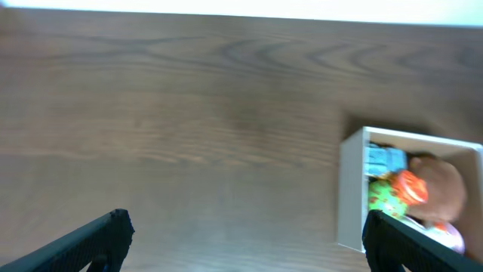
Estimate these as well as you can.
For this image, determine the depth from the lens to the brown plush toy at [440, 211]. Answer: 37.5 cm.
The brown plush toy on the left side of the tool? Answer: No.
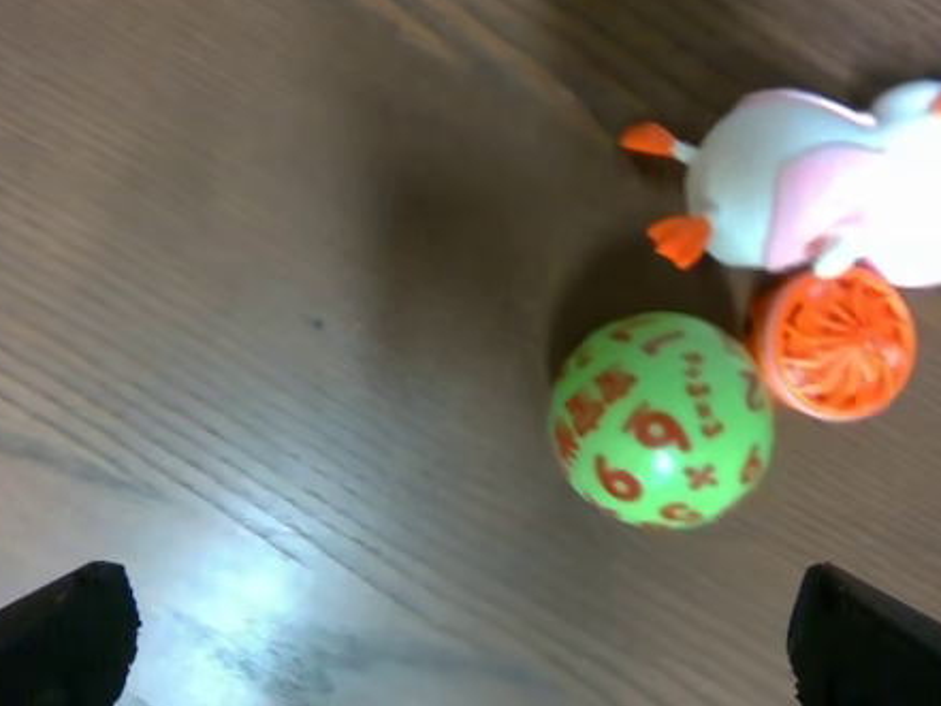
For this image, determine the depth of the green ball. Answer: 18.6 cm.
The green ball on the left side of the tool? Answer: No.
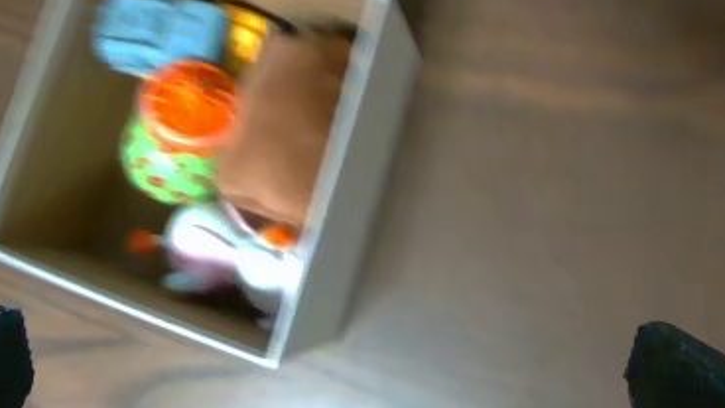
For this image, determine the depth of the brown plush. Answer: 32.5 cm.
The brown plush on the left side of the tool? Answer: Yes.
